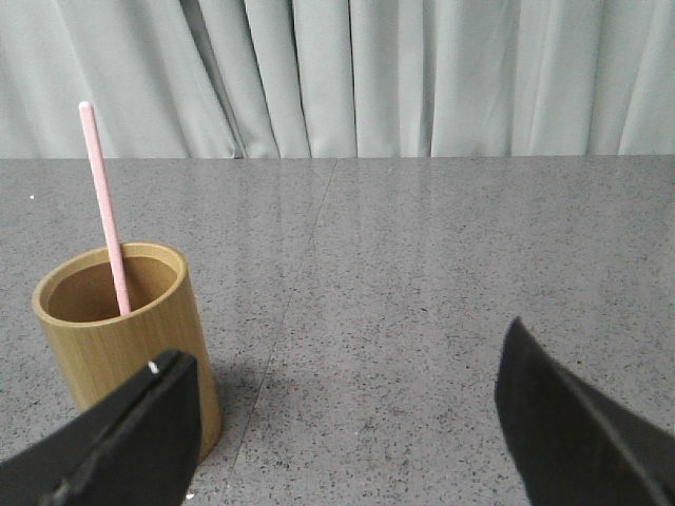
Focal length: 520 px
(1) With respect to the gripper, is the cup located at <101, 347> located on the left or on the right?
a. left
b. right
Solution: a
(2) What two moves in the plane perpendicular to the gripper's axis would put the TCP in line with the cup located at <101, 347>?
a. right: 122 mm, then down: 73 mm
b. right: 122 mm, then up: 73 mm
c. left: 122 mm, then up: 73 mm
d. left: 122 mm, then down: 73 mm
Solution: d
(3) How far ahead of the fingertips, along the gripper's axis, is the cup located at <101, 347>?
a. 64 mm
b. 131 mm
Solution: b
